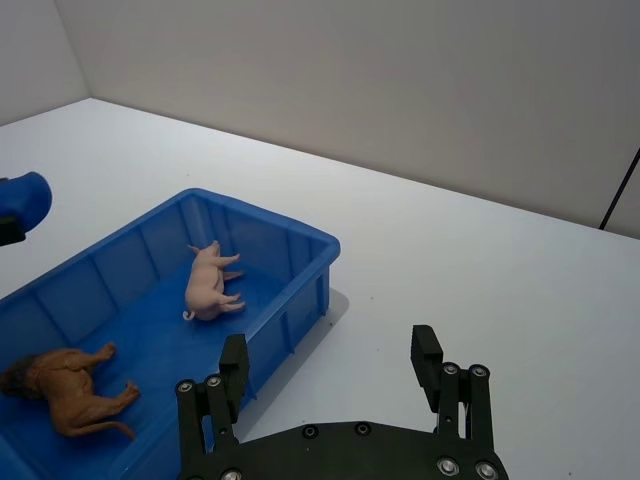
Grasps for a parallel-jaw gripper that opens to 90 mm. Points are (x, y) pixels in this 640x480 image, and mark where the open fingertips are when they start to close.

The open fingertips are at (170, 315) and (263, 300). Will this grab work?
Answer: Yes

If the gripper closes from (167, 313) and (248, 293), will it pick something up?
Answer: Yes

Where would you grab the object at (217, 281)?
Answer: [[170, 303], [249, 287]]

